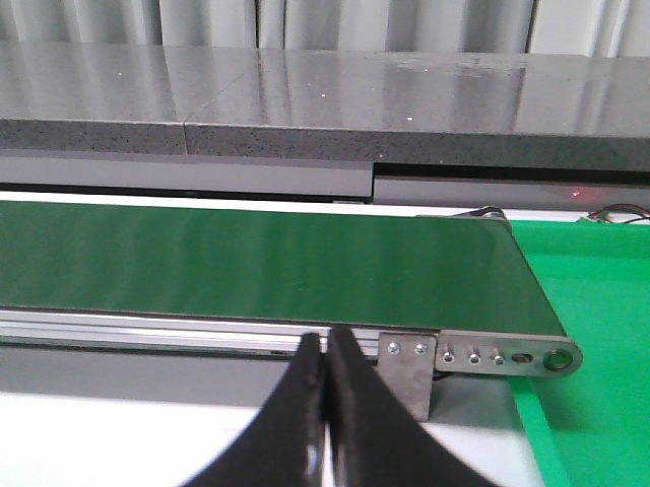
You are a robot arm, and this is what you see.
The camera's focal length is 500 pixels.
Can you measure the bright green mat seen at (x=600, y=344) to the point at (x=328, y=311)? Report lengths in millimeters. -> 217 millimeters.
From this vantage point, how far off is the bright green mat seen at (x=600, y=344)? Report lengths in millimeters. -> 374 millimeters.
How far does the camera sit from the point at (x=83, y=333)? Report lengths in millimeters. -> 311 millimeters.
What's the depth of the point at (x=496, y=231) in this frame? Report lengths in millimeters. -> 395 millimeters.
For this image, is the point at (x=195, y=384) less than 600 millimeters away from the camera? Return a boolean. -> True
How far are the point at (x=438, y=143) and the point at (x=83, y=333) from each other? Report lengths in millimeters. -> 400 millimeters.
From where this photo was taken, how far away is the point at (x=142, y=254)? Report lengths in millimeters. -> 366 millimeters.
